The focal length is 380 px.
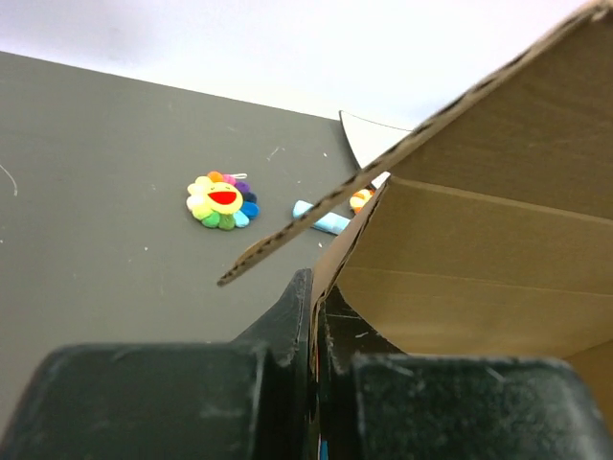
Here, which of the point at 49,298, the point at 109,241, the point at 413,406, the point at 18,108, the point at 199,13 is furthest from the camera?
the point at 199,13

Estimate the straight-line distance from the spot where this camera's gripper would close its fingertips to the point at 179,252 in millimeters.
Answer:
219

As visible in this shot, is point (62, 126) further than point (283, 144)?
No

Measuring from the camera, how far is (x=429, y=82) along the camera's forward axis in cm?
64.3

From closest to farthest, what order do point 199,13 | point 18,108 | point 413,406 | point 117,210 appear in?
point 413,406
point 117,210
point 18,108
point 199,13

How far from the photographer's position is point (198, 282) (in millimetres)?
317

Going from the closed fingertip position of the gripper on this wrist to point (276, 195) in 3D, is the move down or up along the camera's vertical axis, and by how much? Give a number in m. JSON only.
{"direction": "up", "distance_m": 0.060}

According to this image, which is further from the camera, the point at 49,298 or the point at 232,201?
the point at 232,201

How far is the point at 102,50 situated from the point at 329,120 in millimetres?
350

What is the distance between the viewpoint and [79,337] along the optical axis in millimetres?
255

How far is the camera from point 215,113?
52.6 cm

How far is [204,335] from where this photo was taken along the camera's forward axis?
0.284 m

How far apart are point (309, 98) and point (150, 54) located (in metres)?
0.250

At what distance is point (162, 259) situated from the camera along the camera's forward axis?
1.057ft

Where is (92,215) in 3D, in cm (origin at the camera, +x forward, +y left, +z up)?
(33.4, 19.7, 1.4)

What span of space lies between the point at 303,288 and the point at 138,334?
0.657 feet

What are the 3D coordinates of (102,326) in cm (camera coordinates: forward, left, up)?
(26.6, 14.9, -6.8)

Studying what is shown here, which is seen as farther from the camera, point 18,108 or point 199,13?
point 199,13

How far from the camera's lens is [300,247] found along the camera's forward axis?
0.382m

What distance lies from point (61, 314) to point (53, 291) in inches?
0.88

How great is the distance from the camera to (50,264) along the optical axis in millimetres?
288

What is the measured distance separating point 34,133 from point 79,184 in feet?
0.314

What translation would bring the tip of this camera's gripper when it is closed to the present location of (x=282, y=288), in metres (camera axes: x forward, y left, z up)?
(0.189, 0.027, -0.033)

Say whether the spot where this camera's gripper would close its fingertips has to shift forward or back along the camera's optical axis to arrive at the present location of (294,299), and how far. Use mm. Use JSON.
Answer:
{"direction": "back", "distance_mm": 40}

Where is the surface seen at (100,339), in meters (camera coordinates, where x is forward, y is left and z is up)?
(0.259, 0.148, -0.076)

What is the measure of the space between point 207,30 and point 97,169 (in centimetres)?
28.2

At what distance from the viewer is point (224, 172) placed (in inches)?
17.11
